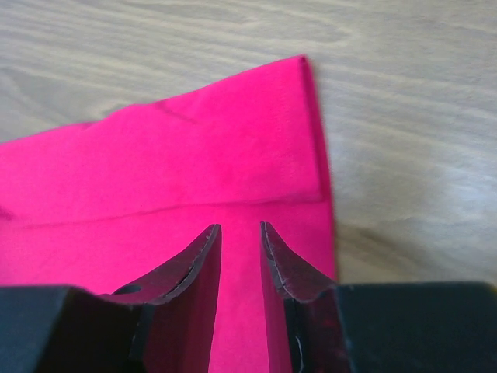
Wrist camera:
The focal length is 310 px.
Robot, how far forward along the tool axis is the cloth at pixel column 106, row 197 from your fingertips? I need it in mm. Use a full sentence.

The approach-axis offset between the TCP and the cloth at pixel column 106, row 197 is 92 mm.

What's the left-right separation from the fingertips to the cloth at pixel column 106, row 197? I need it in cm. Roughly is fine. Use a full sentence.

To line the gripper up with the cloth at pixel column 106, row 197, it needs to move 13 cm to the left.

